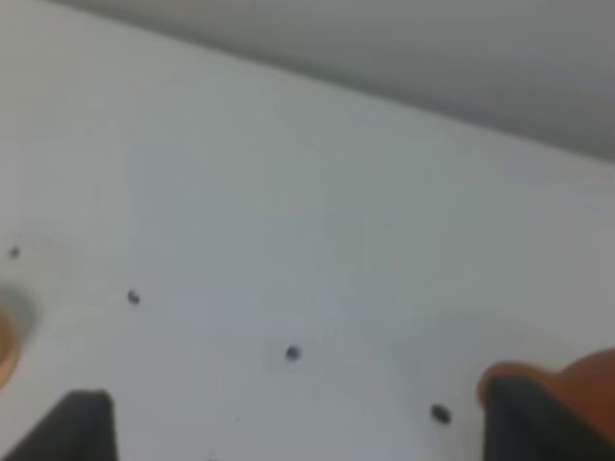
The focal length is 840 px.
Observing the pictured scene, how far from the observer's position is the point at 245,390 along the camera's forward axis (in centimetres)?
40.7

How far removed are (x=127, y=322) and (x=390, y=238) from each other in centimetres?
15.2

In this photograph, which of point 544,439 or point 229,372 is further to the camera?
point 229,372

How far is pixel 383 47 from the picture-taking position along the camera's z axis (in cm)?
56.9

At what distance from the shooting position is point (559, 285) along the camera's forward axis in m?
0.453

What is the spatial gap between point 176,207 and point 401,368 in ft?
0.532

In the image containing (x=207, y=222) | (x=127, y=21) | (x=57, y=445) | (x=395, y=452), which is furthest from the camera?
(x=127, y=21)

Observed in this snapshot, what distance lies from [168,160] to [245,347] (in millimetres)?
144

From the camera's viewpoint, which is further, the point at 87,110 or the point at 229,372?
the point at 87,110

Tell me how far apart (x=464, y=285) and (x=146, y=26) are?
34.4 centimetres

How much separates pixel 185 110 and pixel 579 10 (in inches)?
9.63

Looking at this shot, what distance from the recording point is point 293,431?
1.303ft

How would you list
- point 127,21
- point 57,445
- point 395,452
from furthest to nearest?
1. point 127,21
2. point 395,452
3. point 57,445

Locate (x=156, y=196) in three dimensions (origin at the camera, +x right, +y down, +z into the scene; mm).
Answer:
(-90, -20, 494)

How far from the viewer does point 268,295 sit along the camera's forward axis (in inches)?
17.64

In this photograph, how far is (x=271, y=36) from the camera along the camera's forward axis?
600 millimetres

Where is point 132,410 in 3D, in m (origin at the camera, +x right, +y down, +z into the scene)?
(-0.084, 0.087, 0.404)

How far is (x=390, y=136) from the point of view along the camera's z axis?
0.523m

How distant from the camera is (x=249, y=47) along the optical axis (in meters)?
0.618

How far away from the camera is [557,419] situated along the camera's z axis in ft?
0.338

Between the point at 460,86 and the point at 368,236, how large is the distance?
0.152 m

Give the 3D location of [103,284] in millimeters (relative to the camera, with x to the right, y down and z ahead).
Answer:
(-111, 29, 454)

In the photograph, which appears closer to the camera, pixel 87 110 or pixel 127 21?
pixel 87 110
